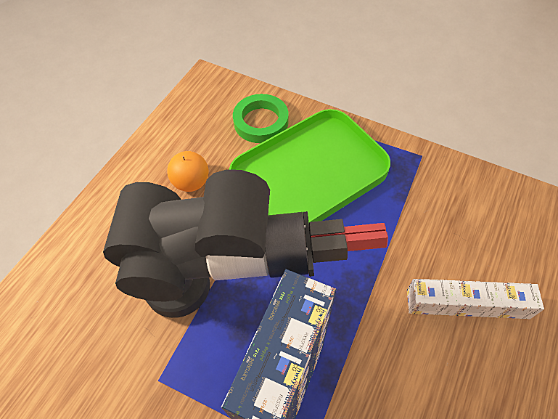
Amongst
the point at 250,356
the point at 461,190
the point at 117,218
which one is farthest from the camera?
the point at 461,190

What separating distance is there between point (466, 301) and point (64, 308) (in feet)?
2.081

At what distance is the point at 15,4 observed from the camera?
2384 mm

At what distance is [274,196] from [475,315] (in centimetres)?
39.1

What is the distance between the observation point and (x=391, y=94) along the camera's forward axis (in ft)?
6.509

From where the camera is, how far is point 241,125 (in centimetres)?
90.0

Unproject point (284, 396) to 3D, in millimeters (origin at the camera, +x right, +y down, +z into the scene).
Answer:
(5, 177, 426)

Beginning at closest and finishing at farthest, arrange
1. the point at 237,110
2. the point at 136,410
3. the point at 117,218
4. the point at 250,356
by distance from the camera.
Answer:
the point at 250,356 < the point at 117,218 < the point at 136,410 < the point at 237,110

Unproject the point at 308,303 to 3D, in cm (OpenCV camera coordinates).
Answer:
(3.1, 9.8, 47.4)

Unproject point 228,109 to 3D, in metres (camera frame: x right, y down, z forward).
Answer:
(-0.108, -0.213, 0.957)

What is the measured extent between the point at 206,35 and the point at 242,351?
1891 millimetres

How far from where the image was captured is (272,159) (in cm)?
87.7

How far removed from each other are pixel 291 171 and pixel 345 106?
1184 millimetres

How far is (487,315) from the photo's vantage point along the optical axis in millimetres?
704

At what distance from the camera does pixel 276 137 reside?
88.4cm

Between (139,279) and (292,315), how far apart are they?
18.5 centimetres

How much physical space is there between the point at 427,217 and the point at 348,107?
1.227 metres

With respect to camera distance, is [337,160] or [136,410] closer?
[136,410]

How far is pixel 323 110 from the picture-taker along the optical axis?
913mm

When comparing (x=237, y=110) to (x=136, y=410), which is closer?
(x=136, y=410)

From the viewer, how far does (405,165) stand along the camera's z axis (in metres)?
0.867

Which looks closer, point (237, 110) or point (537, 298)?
point (537, 298)

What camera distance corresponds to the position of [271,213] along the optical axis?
2.668 feet
